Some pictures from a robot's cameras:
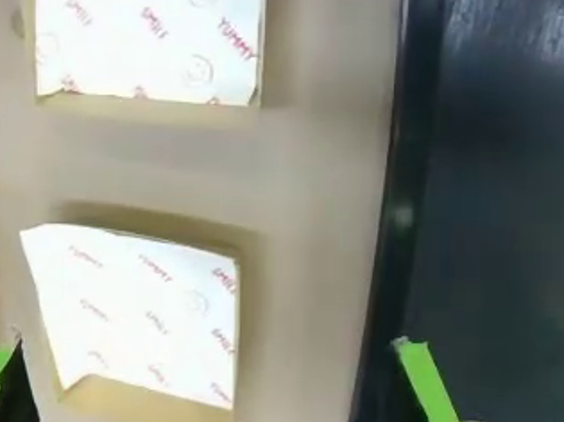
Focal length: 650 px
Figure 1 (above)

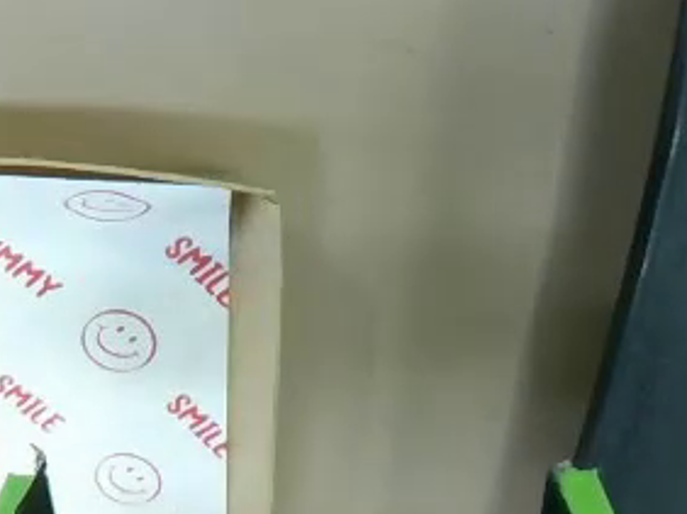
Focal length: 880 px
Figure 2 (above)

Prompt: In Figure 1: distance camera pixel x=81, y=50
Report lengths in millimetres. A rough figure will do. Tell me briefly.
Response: About 343 millimeters from the camera.

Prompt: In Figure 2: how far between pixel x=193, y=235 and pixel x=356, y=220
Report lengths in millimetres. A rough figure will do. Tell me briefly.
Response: Roughly 36 millimeters in a straight line.

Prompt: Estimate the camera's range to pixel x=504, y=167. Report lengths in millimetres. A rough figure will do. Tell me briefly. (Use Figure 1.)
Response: Looks like 307 millimeters.

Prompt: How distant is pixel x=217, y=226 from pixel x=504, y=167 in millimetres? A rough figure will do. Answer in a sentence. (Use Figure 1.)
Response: I'd say 160 millimeters.

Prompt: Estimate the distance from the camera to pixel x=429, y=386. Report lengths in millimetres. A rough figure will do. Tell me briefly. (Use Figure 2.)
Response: Somewhere near 213 millimeters.

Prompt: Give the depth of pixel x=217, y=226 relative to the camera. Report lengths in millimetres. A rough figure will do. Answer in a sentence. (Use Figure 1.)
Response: I'd say 366 millimeters.

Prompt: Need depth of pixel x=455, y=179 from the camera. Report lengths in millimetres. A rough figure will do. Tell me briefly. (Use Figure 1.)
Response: Roughly 316 millimeters from the viewpoint.

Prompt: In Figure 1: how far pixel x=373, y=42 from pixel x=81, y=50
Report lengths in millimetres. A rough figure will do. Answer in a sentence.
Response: They're about 161 millimeters apart.

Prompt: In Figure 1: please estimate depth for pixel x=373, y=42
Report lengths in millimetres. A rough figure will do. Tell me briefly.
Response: Somewhere near 306 millimeters.

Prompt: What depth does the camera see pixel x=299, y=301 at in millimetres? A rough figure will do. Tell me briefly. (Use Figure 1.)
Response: About 370 millimeters from the camera.

